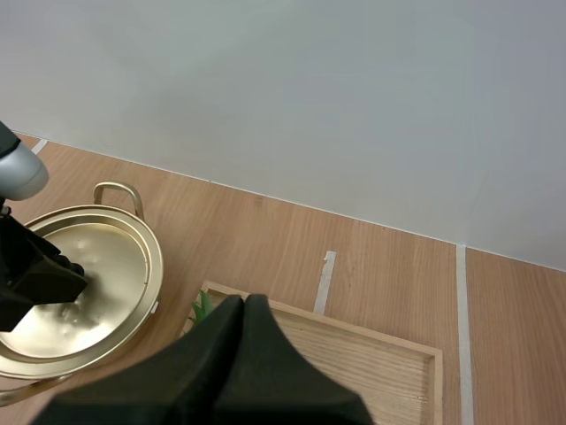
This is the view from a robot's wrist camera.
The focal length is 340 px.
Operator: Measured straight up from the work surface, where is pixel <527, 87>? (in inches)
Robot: roughly 9 in
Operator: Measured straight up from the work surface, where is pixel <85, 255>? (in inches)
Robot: roughly 3 in
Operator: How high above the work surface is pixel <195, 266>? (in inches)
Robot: roughly 0 in
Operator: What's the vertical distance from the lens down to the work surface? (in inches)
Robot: roughly 15 in
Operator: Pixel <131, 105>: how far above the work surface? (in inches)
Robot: roughly 4 in
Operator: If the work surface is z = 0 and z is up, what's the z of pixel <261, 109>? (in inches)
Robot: roughly 6 in
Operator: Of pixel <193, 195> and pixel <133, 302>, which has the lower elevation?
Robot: pixel <193, 195>
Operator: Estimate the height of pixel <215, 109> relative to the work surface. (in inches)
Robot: roughly 5 in
